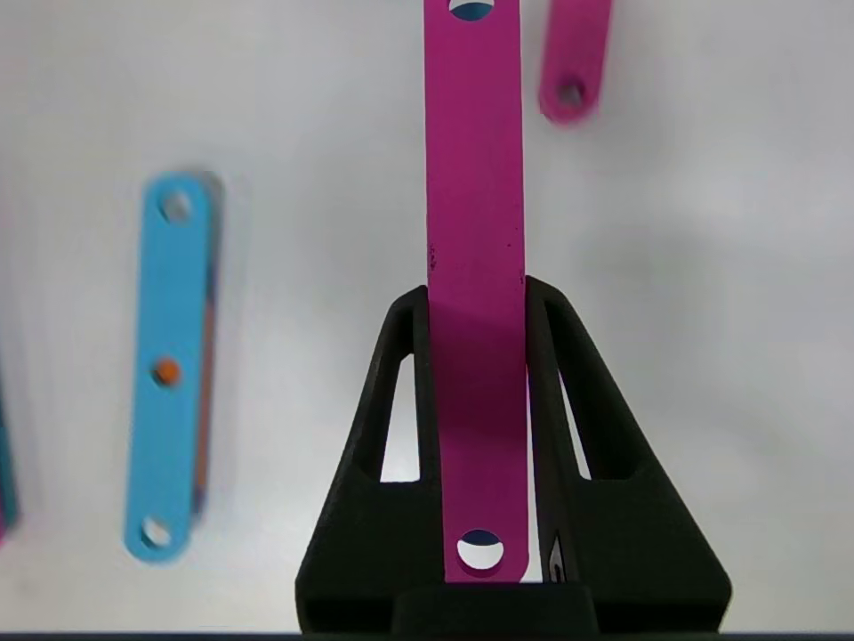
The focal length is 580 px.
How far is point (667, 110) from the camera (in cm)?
17.7
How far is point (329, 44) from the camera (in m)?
0.178
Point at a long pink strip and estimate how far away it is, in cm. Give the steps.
Location: (574, 38)
Edge pixels: (544, 56), (604, 64)
Apparent size = sqrt((604 - 544)^2 + (64 - 56)^2) = 61 px
Physical size: about 1.8 cm
Distance = focal length * physical size / apparent size = 580 * 1.8 / 61 = 17.1 cm
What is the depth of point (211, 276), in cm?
18.4
